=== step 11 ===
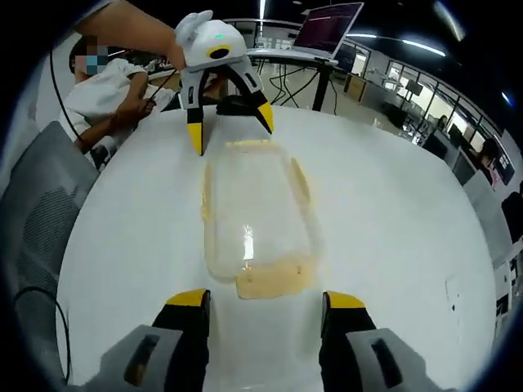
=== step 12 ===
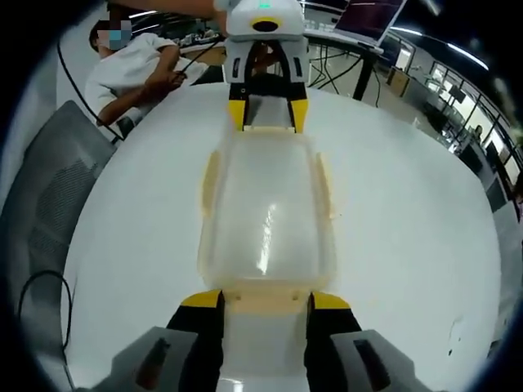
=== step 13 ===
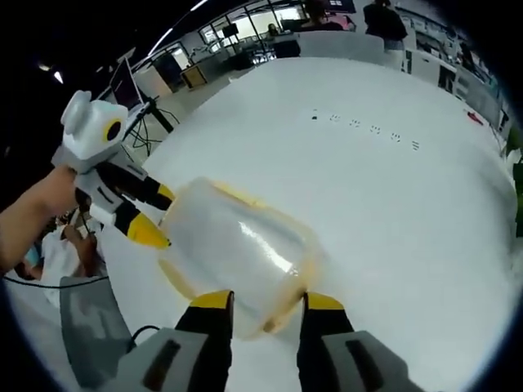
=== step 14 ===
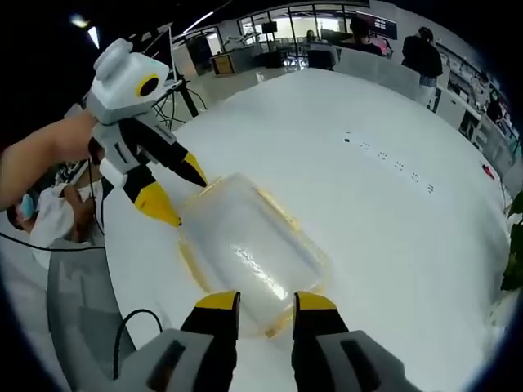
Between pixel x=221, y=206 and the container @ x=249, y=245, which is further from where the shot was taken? pixel x=221, y=206
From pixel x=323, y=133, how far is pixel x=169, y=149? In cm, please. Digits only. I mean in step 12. 21.5
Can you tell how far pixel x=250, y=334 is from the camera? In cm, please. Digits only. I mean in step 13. 16.3
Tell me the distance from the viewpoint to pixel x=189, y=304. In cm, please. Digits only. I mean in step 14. 20.6
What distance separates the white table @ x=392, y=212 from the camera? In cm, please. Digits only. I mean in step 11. 19.9
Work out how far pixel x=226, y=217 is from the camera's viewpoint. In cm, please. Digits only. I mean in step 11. 17.2
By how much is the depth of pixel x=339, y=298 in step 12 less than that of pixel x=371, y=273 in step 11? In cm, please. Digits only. 5.7
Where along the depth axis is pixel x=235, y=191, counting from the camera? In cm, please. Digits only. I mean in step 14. 29.7
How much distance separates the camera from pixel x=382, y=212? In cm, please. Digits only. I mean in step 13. 18.2
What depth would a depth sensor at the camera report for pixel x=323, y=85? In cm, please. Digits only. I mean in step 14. 50.9
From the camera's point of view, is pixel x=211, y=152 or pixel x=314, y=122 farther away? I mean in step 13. pixel x=211, y=152
